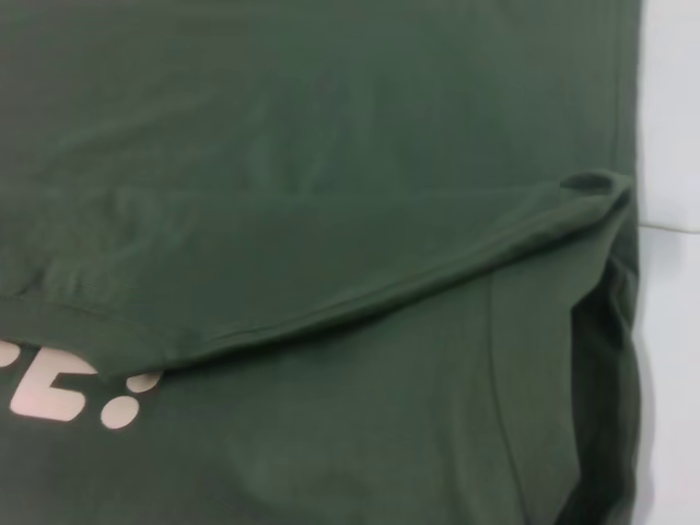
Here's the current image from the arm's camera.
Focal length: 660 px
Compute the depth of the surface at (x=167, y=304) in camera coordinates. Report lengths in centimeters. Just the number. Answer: 27.3
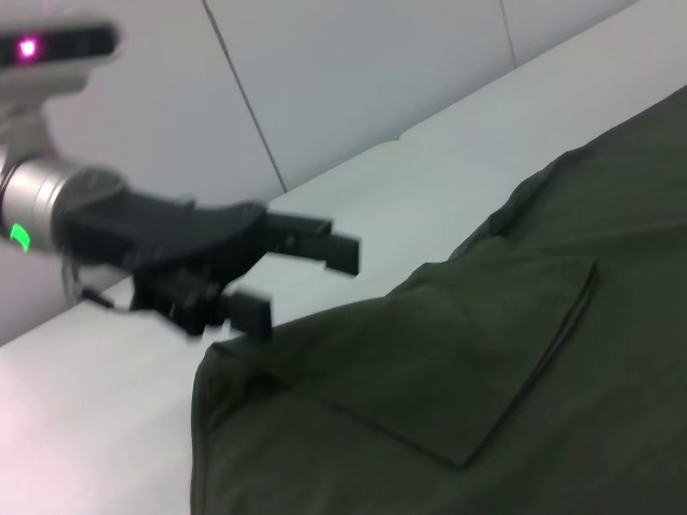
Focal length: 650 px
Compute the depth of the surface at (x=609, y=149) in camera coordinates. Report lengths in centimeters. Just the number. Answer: 59.8
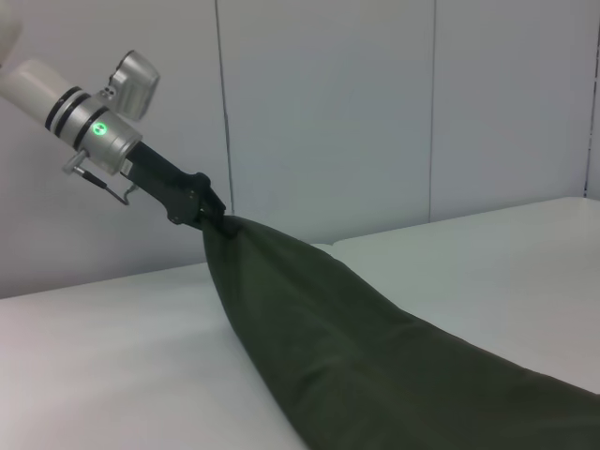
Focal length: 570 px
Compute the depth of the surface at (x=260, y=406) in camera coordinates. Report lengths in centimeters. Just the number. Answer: 49.0
